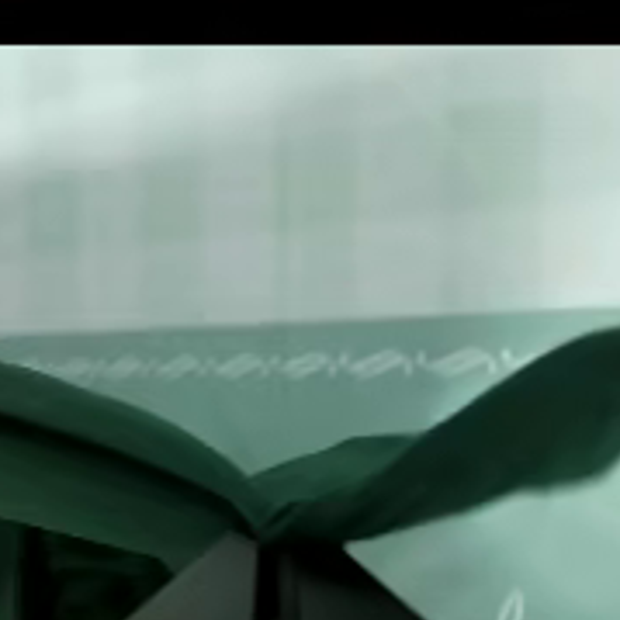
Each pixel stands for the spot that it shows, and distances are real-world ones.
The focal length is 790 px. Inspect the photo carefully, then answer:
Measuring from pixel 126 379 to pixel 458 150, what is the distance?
0.648 feet

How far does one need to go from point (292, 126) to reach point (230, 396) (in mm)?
127

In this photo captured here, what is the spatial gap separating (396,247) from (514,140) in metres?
0.062

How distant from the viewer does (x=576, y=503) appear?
0.303 meters

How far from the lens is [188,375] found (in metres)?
0.386

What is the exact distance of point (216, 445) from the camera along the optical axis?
0.378 m

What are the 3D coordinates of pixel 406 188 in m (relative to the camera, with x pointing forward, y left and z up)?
(0.341, -0.040, 0.050)

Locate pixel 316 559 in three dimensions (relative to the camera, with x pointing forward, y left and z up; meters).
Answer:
(0.157, -0.001, -0.050)

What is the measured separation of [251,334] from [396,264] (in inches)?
3.03

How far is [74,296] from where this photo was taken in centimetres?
41.9

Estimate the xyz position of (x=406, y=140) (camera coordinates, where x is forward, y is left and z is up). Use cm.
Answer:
(34.2, -4.0, 7.1)

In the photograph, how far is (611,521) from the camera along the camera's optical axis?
29.8cm

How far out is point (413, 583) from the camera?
0.327 metres

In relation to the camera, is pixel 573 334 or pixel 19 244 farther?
pixel 19 244

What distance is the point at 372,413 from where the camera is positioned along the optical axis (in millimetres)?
342

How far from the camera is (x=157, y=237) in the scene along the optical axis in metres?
0.396

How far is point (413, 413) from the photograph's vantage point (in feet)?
1.095

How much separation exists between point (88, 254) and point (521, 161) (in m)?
0.222

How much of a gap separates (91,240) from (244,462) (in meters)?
0.143
